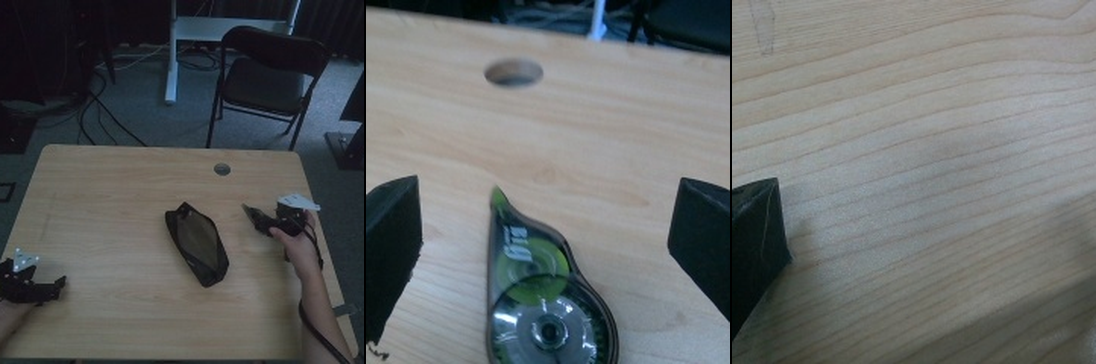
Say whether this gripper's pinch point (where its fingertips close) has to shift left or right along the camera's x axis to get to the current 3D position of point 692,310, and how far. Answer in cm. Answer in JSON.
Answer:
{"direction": "right", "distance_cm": 6.4}

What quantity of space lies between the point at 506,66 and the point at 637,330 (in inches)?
9.37

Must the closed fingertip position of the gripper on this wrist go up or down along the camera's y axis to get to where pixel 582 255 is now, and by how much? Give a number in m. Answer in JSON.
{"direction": "down", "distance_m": 0.029}

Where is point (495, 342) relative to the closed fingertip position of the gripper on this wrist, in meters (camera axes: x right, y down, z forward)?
(-0.016, 0.053, 0.007)

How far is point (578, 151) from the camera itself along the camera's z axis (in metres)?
0.212

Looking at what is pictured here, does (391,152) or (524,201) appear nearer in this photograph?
(524,201)

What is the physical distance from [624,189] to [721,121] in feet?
0.324

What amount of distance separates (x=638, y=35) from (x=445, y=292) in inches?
37.58

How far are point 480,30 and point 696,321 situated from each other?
1.029ft

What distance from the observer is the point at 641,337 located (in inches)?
5.37

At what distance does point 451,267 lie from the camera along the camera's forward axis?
15.2cm

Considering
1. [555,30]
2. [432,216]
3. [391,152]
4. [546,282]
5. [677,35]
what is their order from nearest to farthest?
[546,282], [432,216], [391,152], [677,35], [555,30]

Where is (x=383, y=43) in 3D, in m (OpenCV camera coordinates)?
(-0.164, -0.139, 0.312)

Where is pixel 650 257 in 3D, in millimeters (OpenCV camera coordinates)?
(48, 36, 162)

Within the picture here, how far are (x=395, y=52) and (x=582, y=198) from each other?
239mm

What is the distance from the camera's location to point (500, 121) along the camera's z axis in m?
0.230

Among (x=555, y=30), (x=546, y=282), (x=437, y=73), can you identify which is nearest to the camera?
(x=546, y=282)

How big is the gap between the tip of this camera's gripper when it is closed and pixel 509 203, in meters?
0.057

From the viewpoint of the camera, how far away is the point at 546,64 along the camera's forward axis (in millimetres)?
287

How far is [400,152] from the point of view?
205mm

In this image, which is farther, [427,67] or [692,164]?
[427,67]

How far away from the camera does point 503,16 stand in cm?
151.2

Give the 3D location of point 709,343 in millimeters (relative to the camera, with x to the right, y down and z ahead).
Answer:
(63, 64, 137)

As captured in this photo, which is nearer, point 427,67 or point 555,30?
point 427,67

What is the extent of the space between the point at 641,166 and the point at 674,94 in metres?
0.088

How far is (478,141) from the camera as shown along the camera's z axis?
214mm

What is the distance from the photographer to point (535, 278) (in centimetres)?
13.5
